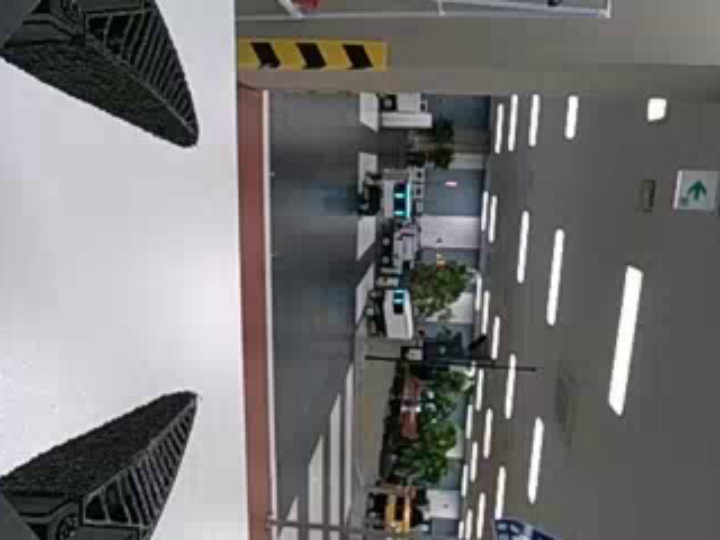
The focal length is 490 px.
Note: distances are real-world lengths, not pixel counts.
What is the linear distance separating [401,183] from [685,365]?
4.43 metres

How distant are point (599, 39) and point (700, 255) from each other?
6.046 feet

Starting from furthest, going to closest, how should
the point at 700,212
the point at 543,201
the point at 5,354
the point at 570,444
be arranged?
the point at 543,201, the point at 570,444, the point at 700,212, the point at 5,354

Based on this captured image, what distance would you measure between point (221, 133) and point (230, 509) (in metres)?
0.41

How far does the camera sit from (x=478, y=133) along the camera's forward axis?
11.44m

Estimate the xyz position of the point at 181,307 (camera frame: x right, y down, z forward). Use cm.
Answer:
(-15.5, 3.2, 43.6)

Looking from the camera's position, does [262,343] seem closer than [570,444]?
Yes

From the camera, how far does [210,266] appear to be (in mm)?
486

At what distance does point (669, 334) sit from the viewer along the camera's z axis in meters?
3.25

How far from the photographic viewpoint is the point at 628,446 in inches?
149.52

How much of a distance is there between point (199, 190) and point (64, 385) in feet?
0.68

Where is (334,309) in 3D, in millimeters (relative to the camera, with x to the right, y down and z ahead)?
(-274, 432, 5390)

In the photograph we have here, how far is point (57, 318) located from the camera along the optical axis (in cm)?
30.0

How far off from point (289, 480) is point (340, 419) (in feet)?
6.91

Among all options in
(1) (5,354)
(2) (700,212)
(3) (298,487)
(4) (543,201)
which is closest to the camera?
(1) (5,354)

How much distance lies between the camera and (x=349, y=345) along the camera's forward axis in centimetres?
646.3

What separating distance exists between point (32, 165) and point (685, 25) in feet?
7.08

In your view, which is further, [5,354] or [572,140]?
[572,140]

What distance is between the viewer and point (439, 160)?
11.69 m

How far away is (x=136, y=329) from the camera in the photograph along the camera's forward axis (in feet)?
1.24

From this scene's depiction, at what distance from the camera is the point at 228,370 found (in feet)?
1.76

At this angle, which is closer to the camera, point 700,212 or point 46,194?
point 46,194

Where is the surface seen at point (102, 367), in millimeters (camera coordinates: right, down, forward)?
(-175, 67, 342)
